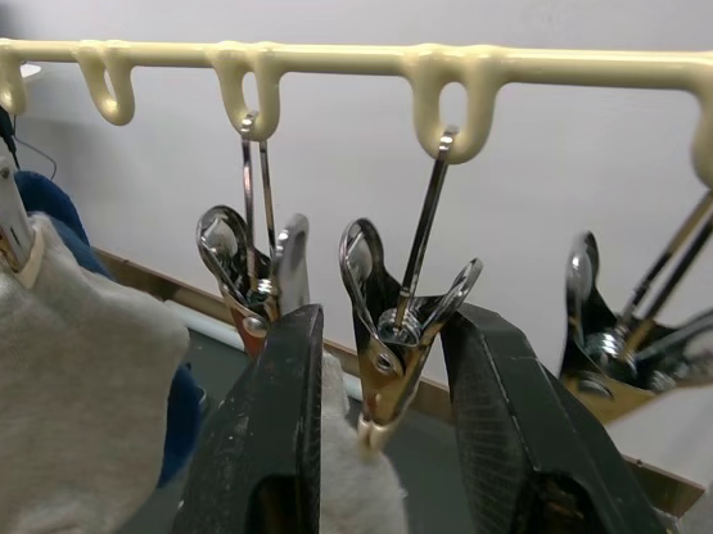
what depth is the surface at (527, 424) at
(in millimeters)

Estimated at 67 mm.

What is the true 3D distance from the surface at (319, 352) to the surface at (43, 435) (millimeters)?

Straight line: 168 mm.

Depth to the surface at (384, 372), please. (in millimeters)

I'd say 111 mm.

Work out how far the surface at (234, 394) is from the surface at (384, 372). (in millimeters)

45 mm or so.

